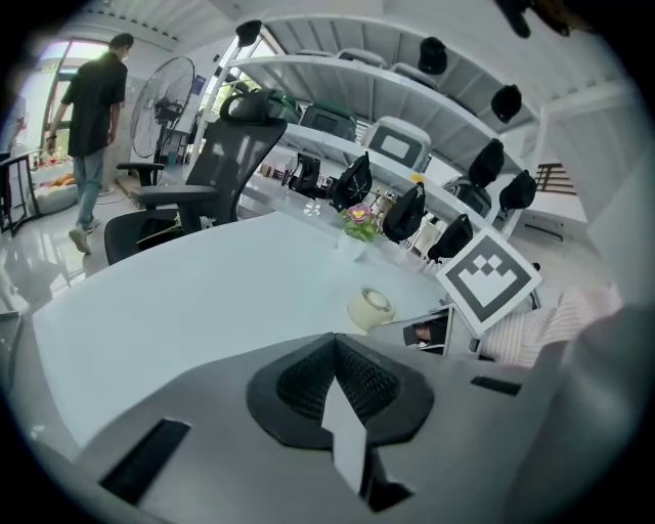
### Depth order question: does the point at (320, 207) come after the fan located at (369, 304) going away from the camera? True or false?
true

